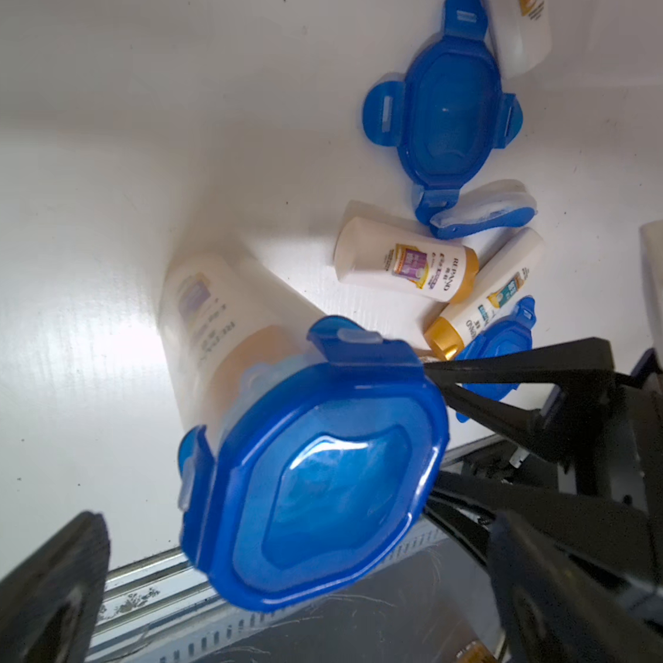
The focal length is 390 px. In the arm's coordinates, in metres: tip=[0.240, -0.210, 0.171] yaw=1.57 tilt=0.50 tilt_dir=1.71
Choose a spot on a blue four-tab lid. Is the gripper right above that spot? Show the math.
Blue four-tab lid: pixel (310, 493)
Where the gripper would land: (276, 494)
Error right in the image ≈ 0.010 m
Error up in the image ≈ -0.005 m
Image right, in the arm's axes = (cos(yaw), sin(yaw)) = (cos(1.57), sin(1.57)) = (0.001, 1.000)
Image up, in the arm's axes = (-sin(yaw), cos(yaw)) = (-1.000, 0.001)
Move = error right × image right + error up × image up = 0.010 × (0.001, 1.000) + (-0.005) × (-1.000, 0.001) = (0.005, 0.010) m
Target = tip + move = (0.240, -0.210) + (0.005, 0.010) = (0.245, -0.200) m
Distance to move = √(0.005² + 0.010²) = 0.011 m
Lined up (within 0.02 m)? 0.011 < 0.02, so yes
